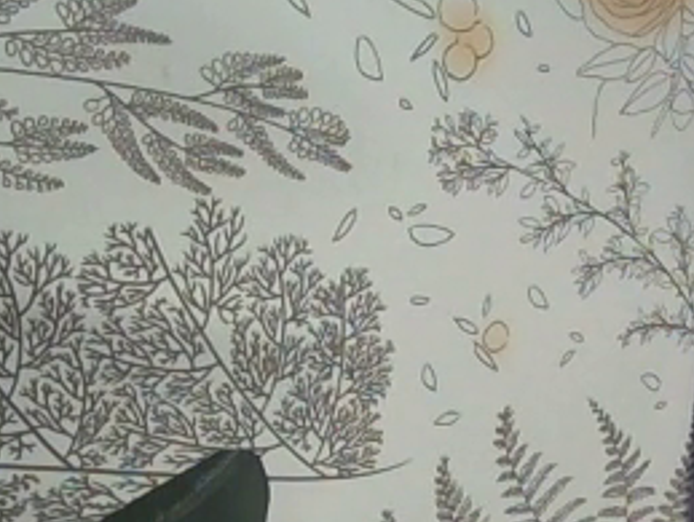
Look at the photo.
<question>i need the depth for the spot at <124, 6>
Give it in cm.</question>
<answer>17.8 centimeters</answer>
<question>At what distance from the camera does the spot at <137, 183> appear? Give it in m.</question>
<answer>0.186 meters</answer>
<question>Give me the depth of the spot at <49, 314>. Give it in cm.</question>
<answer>18.3 centimeters</answer>
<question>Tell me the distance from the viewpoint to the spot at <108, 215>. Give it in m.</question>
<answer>0.184 meters</answer>
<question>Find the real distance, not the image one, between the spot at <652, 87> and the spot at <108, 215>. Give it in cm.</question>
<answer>13.1 centimeters</answer>
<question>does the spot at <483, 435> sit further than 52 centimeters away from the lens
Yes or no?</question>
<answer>No</answer>
